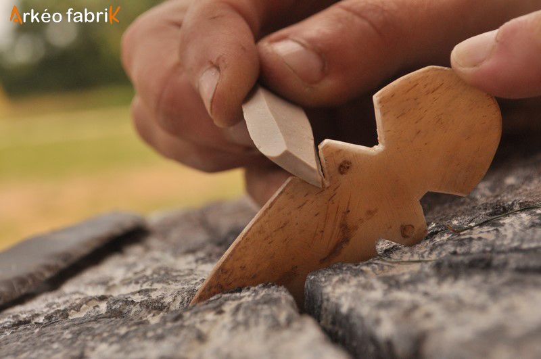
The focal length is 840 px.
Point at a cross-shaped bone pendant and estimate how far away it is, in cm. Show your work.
Position in the image: (368, 185)
Edge pixels: (192, 301), (489, 96)
Apparent size = sqrt((489 - 192)^2 + (301 - 96)^2) = 361 px
True size ≈ 7.0 cm
Depth = focal length * true size / apparent size = 840 * 7.0 / 361 = 16.3 cm
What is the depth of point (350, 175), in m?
0.161
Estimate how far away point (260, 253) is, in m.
0.162
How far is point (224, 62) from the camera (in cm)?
19.4
